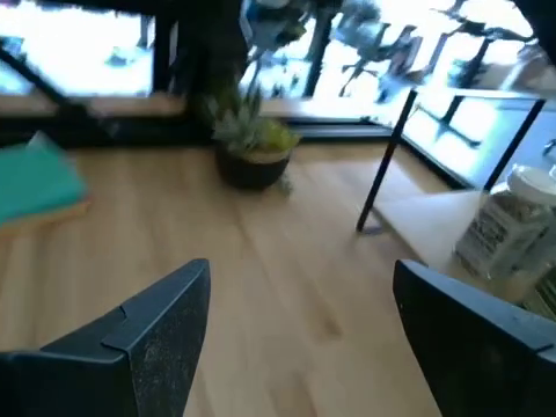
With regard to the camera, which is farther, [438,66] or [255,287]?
[438,66]

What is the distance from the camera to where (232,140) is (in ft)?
1.460

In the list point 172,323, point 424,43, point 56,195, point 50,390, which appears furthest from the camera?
point 424,43

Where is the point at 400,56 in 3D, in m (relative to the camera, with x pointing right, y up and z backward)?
(1.206, 1.507, -3.723)

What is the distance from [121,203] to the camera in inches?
16.71

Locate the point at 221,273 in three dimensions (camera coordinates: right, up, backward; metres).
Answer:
(-0.056, -0.065, -0.372)

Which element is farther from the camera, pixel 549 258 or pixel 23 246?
pixel 549 258

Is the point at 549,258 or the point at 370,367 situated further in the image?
the point at 549,258

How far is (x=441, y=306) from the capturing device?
82 millimetres

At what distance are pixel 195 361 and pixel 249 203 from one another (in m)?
0.384

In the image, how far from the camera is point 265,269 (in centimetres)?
38.9

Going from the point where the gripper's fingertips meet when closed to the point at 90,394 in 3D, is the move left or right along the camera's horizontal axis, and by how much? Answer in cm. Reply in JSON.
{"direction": "left", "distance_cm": 3.2}

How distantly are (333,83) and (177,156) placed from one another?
3.151 m

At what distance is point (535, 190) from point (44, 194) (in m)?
0.463

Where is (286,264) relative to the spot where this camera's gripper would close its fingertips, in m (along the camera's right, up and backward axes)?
(0.001, -0.041, -0.291)

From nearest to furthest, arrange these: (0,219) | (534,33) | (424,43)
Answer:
(534,33), (0,219), (424,43)

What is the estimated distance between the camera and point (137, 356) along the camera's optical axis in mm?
60

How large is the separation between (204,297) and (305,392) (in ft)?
0.768

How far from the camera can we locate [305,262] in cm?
40.9

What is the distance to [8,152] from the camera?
0.427 m

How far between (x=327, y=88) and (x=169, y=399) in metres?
3.565

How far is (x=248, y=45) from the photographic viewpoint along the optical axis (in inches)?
19.44

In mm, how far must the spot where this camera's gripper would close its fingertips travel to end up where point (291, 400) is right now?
219

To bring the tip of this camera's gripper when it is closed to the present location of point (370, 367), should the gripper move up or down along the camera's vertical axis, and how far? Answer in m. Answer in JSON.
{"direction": "down", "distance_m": 0.118}

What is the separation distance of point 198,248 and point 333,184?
23.8 centimetres

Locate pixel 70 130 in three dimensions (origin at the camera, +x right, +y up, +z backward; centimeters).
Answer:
(-27.6, 10.4, -48.8)

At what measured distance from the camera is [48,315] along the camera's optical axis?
0.980 ft
